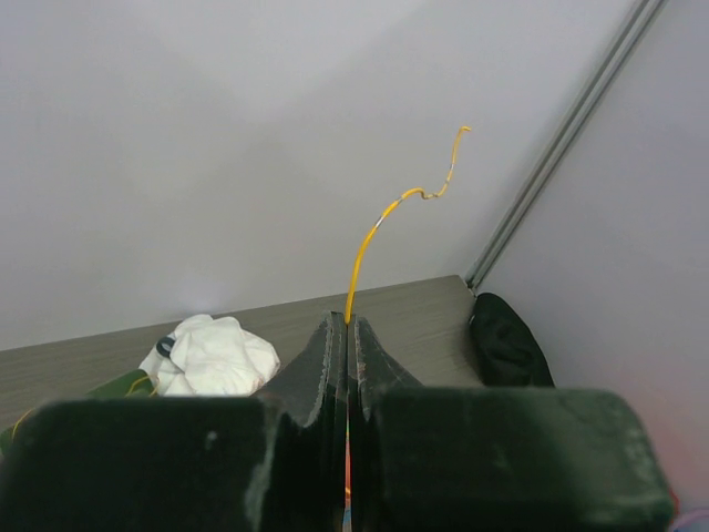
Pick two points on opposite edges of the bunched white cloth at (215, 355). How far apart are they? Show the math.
True size: about 21.2 cm
Edges: (147, 355), (277, 355)
Size in pixels = 277 - 147 = 130 px
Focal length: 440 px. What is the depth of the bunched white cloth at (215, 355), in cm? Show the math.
Distance = focal length * true size / size in pixels = 440 * 21.2 / 130 = 71.8 cm
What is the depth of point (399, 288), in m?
0.970
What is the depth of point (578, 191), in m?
0.799
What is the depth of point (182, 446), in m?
0.031
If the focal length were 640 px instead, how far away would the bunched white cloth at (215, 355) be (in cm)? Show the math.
Distance = focal length * true size / size in pixels = 640 * 21.2 / 130 = 104.4 cm
